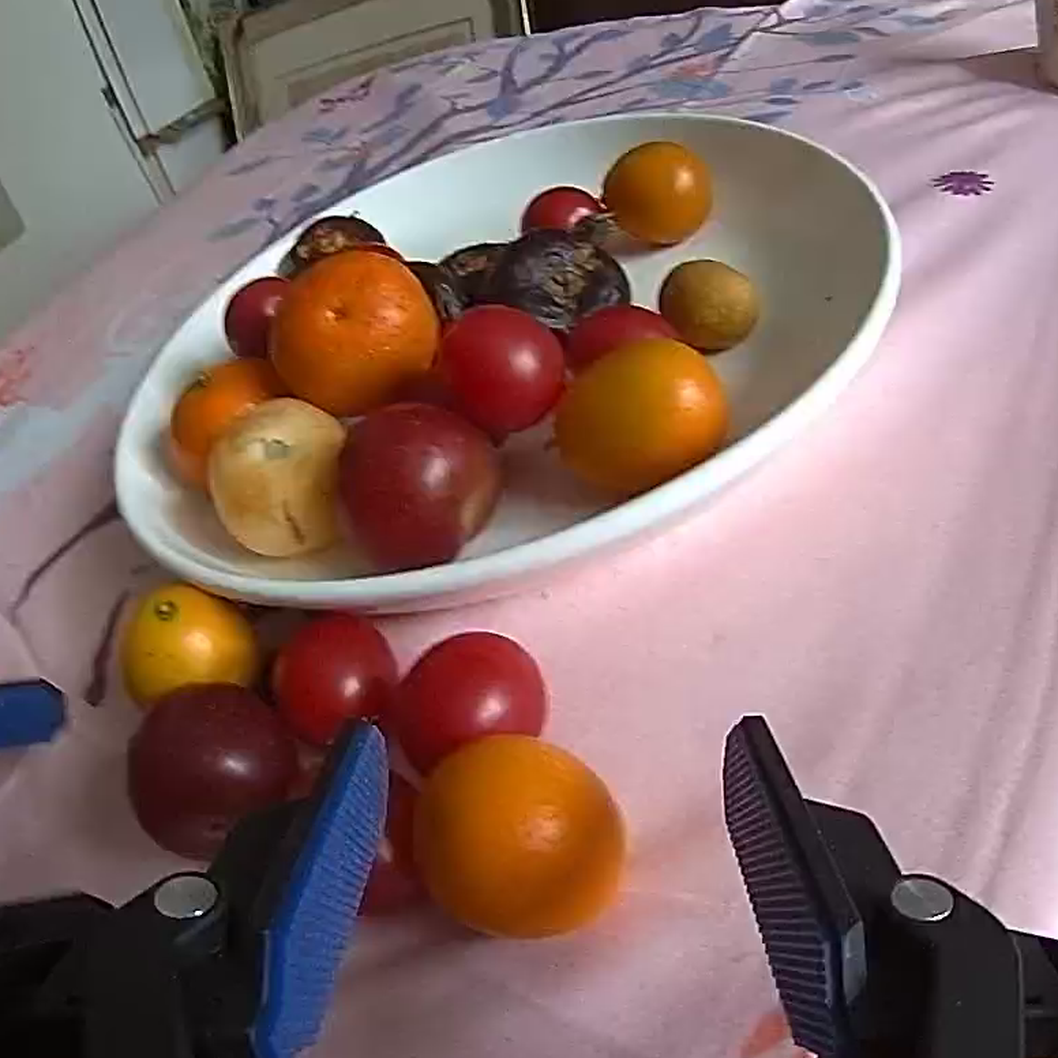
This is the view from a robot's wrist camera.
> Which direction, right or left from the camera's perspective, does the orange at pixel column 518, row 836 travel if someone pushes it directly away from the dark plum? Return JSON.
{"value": "right"}
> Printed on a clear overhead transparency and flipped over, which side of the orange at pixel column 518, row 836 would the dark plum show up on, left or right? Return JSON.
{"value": "right"}
